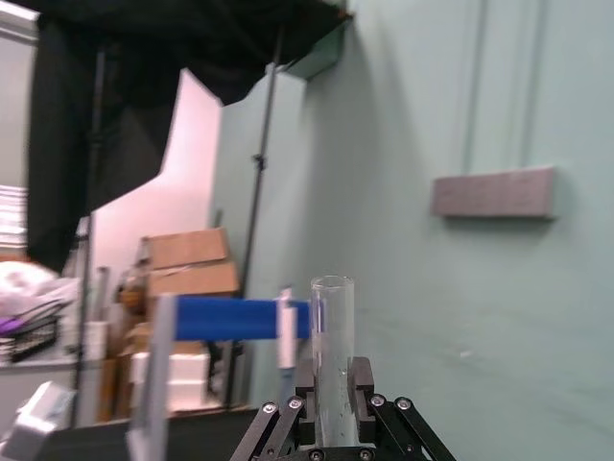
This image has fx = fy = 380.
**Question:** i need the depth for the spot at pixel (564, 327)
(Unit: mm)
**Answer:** 638 millimetres

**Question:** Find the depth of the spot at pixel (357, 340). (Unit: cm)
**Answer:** 111.3 centimetres

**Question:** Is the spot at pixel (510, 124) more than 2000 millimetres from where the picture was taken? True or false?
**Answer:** false

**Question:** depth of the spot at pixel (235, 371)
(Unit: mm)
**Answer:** 1211 millimetres

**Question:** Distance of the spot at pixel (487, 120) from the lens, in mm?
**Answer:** 810 millimetres

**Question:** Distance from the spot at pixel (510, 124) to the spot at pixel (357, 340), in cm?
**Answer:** 69.3 centimetres

